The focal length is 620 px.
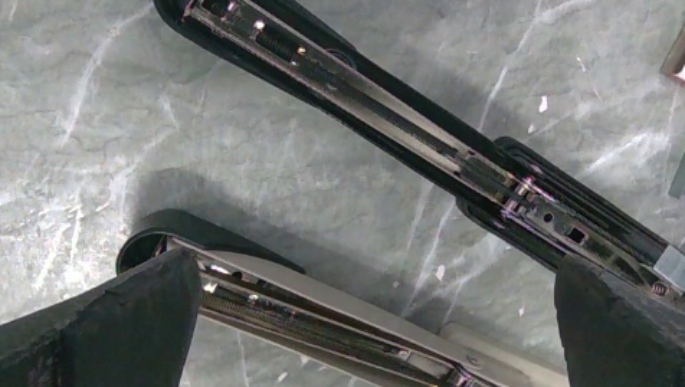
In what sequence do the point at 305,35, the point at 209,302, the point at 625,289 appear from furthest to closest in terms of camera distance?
the point at 209,302, the point at 305,35, the point at 625,289

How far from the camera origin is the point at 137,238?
211mm

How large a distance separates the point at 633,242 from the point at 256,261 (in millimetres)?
152

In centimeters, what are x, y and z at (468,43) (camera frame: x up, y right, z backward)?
(5.7, 4.8, -23.1)

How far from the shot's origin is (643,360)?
0.091 meters

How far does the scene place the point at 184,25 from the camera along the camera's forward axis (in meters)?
0.192

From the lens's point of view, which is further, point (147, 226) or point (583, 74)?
point (583, 74)

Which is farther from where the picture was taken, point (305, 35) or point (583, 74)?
point (583, 74)

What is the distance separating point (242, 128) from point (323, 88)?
0.036 meters

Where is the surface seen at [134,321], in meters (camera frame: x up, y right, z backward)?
(-0.023, -0.038, -0.118)

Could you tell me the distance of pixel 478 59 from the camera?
9.22 inches

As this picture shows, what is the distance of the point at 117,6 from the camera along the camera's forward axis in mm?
203

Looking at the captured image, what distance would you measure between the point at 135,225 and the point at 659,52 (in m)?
0.220

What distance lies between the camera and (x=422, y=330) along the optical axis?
259 millimetres

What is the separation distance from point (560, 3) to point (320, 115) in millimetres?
102

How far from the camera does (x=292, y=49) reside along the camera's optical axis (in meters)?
0.199

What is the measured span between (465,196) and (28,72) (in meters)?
0.152

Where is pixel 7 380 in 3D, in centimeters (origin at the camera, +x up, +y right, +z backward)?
(-2.3, -4.2, -8.2)

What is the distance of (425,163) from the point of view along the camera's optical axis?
0.723ft

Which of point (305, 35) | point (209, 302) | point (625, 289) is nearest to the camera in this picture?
point (625, 289)

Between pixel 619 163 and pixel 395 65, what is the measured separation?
0.115 metres

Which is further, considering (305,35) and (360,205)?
(360,205)

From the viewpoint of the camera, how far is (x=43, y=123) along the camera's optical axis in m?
0.212
